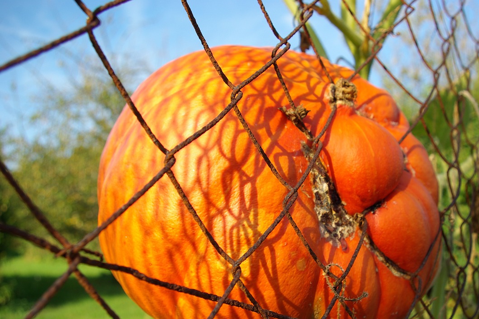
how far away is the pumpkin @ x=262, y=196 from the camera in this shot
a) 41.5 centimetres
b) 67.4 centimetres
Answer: a) 41.5 centimetres
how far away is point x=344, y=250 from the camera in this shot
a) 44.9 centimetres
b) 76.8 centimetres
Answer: a) 44.9 centimetres
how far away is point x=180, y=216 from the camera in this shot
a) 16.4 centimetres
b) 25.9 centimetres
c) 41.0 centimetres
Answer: c) 41.0 centimetres
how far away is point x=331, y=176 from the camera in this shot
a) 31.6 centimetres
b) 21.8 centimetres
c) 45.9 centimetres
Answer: c) 45.9 centimetres
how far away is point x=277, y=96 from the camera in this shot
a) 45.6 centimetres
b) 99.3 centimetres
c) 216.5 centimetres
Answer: a) 45.6 centimetres
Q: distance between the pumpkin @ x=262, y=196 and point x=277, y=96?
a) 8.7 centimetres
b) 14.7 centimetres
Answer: a) 8.7 centimetres
